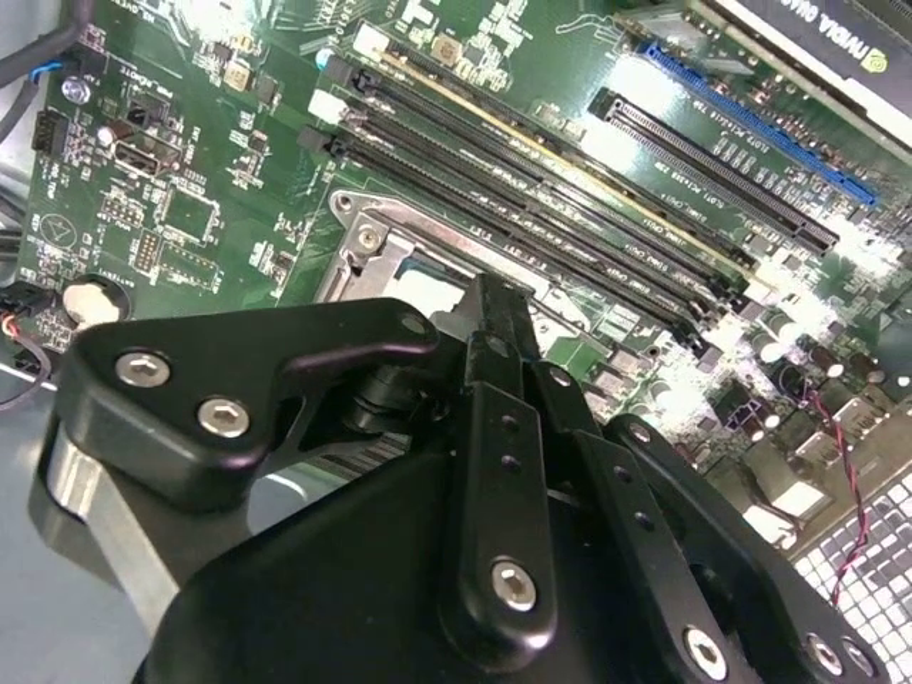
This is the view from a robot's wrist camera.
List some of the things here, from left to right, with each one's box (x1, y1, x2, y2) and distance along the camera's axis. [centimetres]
1. black cable: [0, 0, 94, 87], 14.8 cm
2. black cable: [0, 326, 53, 412], 21.8 cm
3. green motherboard: [19, 0, 912, 467], 18.9 cm
4. black PCIe slot: [335, 134, 695, 336], 18.0 cm
5. black PCIe slot: [361, 115, 711, 315], 20.2 cm
6. black PCIe slot: [373, 81, 720, 289], 19.4 cm
7. black PCIe slot: [594, 94, 838, 256], 17.4 cm
8. red and black wire: [808, 392, 871, 607], 18.2 cm

